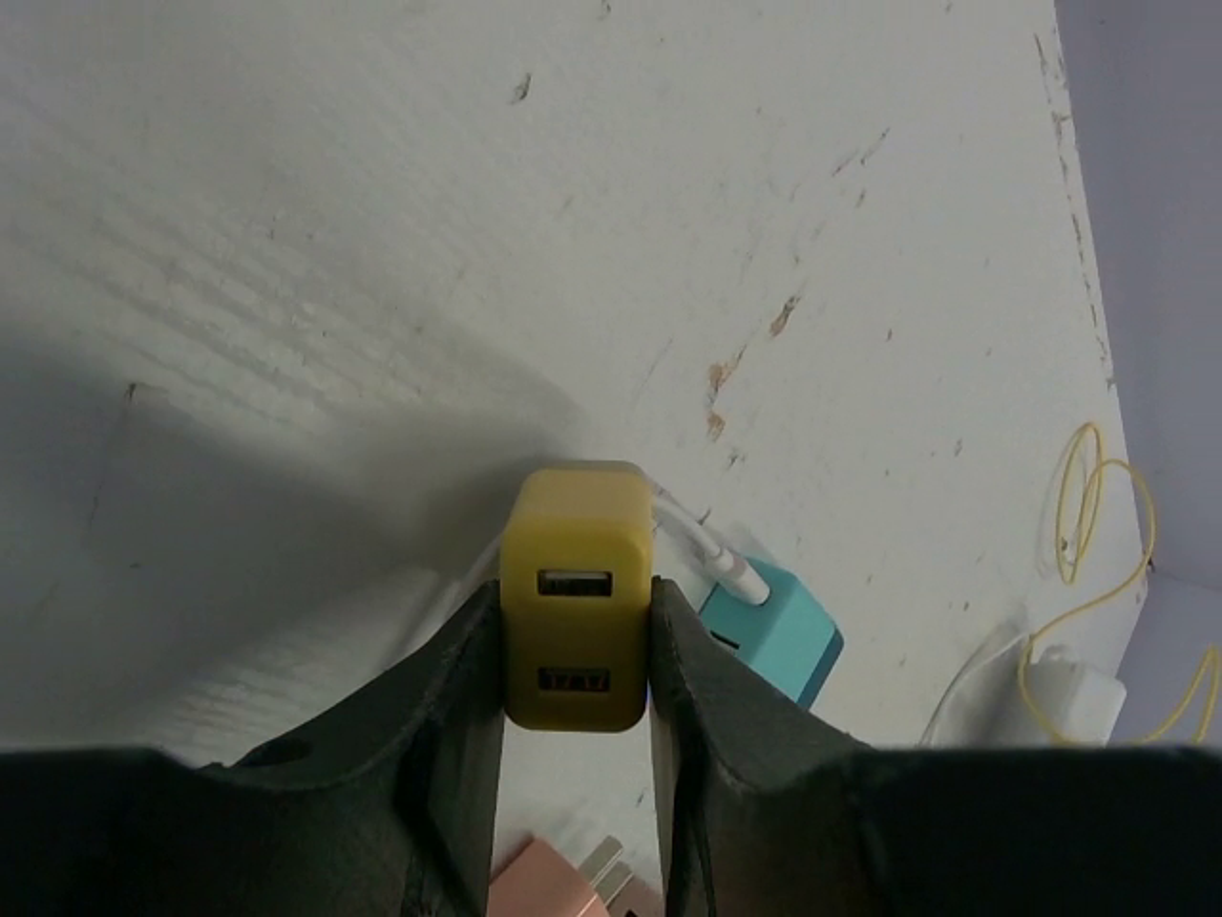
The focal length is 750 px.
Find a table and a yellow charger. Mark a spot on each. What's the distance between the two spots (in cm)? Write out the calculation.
Table: pixel (382, 230), depth ≈ 13.4 cm
Yellow charger: pixel (573, 593), depth ≈ 12.2 cm
Gap in the image plane ≈ 7.3 cm
Depth gap = 13.4 - 12.2 = 1.2 cm
Distance = √(gap in the image plane² + depth gap²) = √(7.3² + 1.2²) = 7.4 cm
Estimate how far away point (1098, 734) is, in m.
0.432
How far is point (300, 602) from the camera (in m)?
0.139
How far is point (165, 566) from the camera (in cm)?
12.2
